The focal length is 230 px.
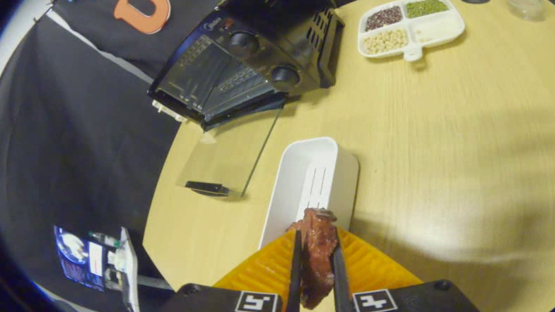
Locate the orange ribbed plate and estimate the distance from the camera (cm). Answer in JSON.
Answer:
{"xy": [264, 269], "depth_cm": 9.6}

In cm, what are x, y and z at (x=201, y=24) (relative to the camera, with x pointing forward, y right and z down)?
(21.1, -9.8, -17.0)

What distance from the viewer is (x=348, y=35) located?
0.340m

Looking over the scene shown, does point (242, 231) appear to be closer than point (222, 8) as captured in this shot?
No

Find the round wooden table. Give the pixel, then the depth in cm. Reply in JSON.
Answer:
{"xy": [494, 152], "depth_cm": 12.2}

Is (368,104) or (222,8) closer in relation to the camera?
(222,8)

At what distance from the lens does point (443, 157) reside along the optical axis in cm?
15.8

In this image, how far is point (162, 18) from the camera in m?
0.620

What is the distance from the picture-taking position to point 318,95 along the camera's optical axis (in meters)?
0.325

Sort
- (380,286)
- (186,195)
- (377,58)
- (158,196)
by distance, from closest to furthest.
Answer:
(380,286) → (377,58) → (186,195) → (158,196)

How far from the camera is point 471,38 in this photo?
16.5 cm

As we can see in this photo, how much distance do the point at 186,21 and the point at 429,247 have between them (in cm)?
91.6

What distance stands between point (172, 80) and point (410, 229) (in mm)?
522

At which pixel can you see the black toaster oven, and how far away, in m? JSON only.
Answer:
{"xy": [254, 50], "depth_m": 0.235}

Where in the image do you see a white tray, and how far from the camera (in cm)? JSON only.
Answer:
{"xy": [310, 181], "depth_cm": 24.6}

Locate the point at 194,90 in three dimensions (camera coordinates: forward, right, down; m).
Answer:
(0.487, -0.200, -0.168)

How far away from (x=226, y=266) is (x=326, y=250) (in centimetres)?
25.3

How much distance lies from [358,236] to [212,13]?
298 millimetres

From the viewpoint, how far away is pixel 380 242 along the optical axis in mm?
165

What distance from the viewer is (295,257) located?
0.107 metres

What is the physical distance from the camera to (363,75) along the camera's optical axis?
276 mm
